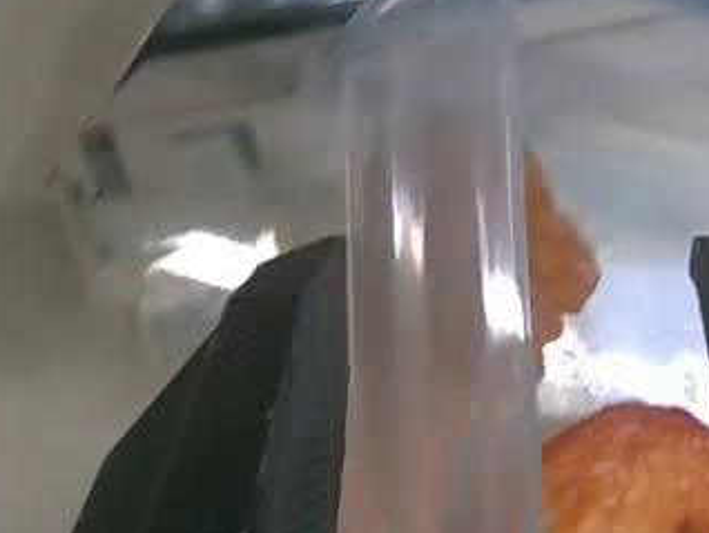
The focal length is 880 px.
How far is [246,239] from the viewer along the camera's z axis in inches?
6.40

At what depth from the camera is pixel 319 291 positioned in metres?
0.085

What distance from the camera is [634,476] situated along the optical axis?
0.146m

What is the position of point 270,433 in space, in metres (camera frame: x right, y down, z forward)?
(-0.006, 0.012, 0.067)

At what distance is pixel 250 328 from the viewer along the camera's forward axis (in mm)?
77

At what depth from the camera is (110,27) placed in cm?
9.6

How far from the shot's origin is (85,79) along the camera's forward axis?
0.358ft

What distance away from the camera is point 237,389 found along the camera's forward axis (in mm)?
71

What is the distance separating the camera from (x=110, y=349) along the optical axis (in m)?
0.157

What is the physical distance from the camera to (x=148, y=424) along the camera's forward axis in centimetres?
7.0
